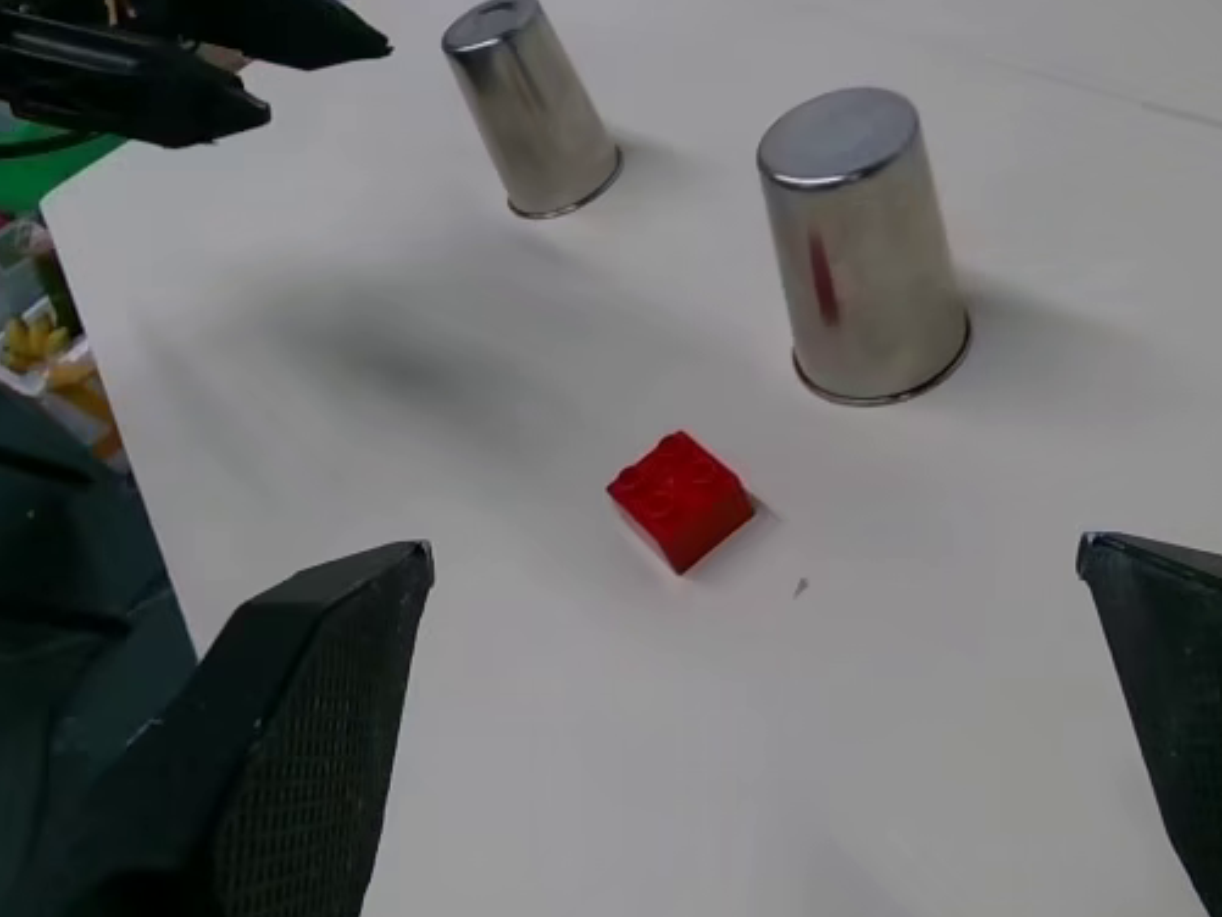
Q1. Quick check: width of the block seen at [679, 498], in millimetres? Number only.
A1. 31

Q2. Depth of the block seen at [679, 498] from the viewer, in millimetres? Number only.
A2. 273

